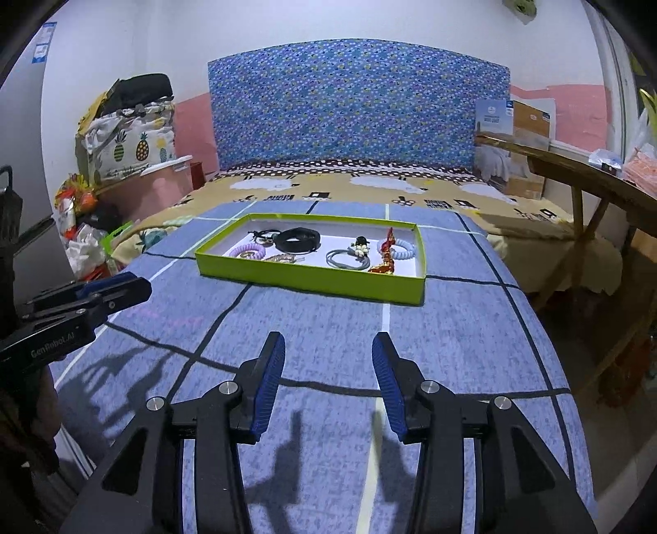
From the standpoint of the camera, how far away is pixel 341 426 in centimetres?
14.5

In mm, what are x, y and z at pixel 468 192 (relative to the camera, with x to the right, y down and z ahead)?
(648, -381, 983)

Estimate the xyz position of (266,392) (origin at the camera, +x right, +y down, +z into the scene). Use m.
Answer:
(-0.022, 0.042, 0.082)

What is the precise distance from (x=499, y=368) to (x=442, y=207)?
27.64 inches

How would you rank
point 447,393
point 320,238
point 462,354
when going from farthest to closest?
point 320,238 → point 462,354 → point 447,393

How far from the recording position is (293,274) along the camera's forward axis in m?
0.267

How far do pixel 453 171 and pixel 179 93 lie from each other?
1.928 metres

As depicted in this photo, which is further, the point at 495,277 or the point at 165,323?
the point at 495,277

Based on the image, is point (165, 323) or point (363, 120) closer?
point (165, 323)

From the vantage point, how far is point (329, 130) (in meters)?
1.341

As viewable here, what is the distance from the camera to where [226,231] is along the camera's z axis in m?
0.359

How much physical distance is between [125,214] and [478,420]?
1.441m

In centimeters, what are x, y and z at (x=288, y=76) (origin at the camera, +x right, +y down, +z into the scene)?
(-23.1, -119.8, 115.8)

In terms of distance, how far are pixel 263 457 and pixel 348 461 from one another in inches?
2.05

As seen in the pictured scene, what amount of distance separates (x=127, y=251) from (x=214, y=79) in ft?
4.231

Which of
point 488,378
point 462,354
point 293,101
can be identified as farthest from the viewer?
point 293,101

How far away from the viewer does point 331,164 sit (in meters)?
1.389

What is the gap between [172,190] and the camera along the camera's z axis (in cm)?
102.6

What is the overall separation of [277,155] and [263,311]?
1.464 m

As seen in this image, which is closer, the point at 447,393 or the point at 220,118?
the point at 447,393

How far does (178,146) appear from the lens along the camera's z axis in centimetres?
139.4

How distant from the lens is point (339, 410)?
0.155m

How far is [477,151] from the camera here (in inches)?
47.87
